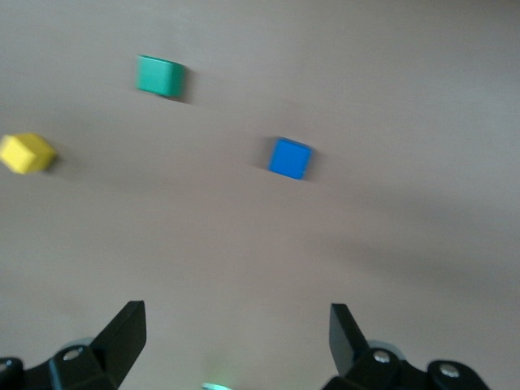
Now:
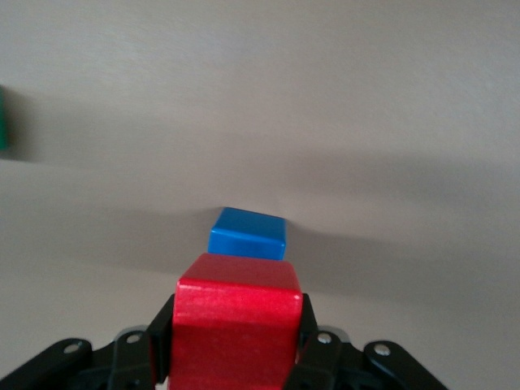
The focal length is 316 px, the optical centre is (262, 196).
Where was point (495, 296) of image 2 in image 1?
[413, 198]
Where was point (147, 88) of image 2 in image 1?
[255, 73]
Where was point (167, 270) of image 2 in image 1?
[248, 166]
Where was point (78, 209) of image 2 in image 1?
[209, 129]
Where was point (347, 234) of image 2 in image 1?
[341, 156]
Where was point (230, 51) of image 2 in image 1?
[297, 60]
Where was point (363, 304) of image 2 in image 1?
[346, 195]
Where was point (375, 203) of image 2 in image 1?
[357, 141]
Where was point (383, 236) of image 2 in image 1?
[359, 159]
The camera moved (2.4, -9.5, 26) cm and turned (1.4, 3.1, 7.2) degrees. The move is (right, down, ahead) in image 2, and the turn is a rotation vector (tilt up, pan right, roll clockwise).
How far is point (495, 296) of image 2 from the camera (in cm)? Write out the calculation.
In image 1: (413, 198)
Lens distortion: small
With the camera's turn undone = (413, 198) rotated by (-1.4, -3.1, -7.2) degrees = (392, 188)
Disparity in y = 188 - 296 = -108 px
Pixels from centre = 188 - 196 = -8 px
Depth = (focal length * move down - pixels from centre * move ahead) / disparity = (316 * (-9.5) - (-8) * 26) / (-108) = (-3002 - (-208)) / (-108) = -2794 / (-108) = 25.9 cm
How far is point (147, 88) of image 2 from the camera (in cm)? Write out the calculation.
In image 1: (255, 73)
Lens distortion: small
With the camera's turn undone = (255, 73) rotated by (-1.4, -3.1, -7.2) degrees = (223, 84)
Disparity in x = 223 - 147 = 76 px
Pixels from centre = 223 - 262 = -39 px
Depth = (focal length * move right - pixels from centre * move ahead) / disparity = (316 * 2.4 - (-39) * 26) / 76 = (758.4 - (-1014)) / 76 = 1772.4 / 76 = 23.3 cm
